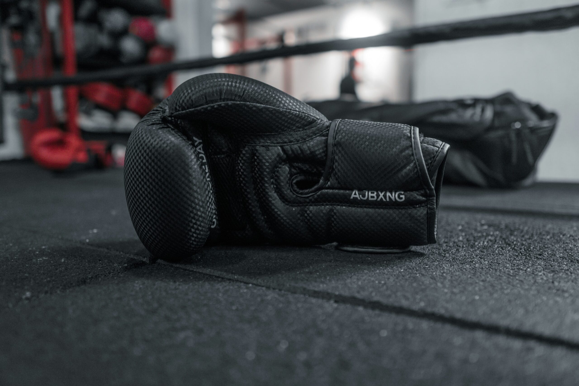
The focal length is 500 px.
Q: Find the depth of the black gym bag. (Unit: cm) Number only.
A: 87.8
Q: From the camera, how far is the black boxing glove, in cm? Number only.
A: 46.6
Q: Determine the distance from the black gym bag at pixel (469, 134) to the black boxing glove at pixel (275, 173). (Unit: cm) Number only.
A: 53.3
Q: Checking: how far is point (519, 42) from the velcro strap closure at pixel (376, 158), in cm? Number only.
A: 86.4
